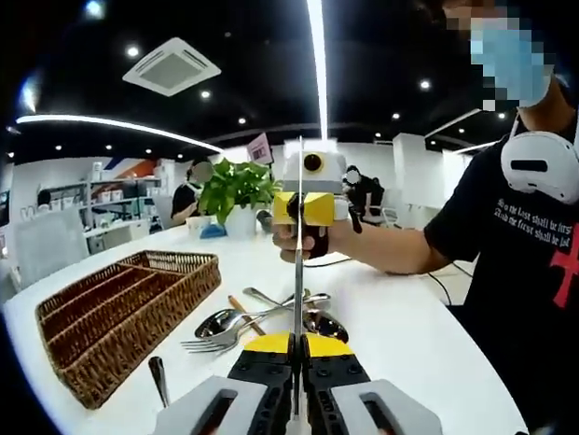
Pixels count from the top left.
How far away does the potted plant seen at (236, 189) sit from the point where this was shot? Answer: roughly 69cm
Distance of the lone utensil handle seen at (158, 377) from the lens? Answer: roughly 11cm
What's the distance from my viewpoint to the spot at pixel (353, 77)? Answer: roughly 230cm
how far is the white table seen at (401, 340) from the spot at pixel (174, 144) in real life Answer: roughly 624cm
